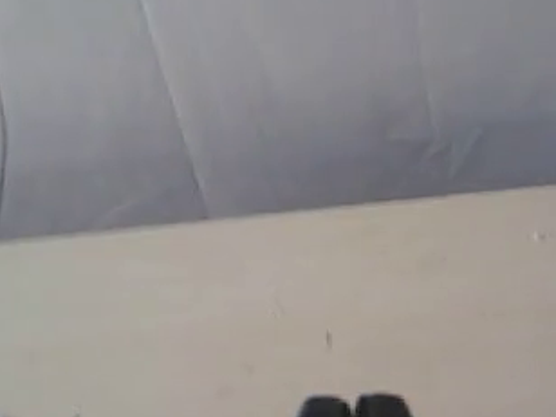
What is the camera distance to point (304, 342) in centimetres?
61.1

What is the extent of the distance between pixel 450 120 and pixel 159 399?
0.391m

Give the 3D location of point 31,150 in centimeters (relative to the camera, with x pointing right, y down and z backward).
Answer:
(-24.7, -5.8, -93.2)

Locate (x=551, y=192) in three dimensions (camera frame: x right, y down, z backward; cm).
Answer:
(22.7, -1.4, -72.2)

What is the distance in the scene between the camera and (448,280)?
64.1 cm

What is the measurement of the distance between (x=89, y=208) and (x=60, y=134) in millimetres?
88

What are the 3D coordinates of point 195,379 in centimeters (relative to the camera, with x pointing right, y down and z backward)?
(-5.4, 11.5, -60.0)

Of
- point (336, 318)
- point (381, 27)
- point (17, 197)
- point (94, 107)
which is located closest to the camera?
point (336, 318)

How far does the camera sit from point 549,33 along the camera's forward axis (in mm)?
761

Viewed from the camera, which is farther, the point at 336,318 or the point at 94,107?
the point at 94,107

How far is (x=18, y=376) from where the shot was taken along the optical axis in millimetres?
647

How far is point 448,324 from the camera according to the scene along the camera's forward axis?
23.48 inches

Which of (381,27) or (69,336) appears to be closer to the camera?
(69,336)

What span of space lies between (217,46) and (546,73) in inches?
11.77

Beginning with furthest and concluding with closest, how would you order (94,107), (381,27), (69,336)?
1. (94,107)
2. (381,27)
3. (69,336)

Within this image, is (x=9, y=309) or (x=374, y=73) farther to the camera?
(x=374, y=73)

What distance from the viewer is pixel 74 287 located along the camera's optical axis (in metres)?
0.739

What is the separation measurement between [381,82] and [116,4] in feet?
0.819

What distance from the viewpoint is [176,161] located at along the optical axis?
90.5cm

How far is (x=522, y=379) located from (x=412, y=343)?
0.264 feet

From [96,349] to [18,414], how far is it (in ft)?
0.236

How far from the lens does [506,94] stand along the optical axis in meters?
0.797

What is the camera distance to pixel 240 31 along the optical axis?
0.815 metres
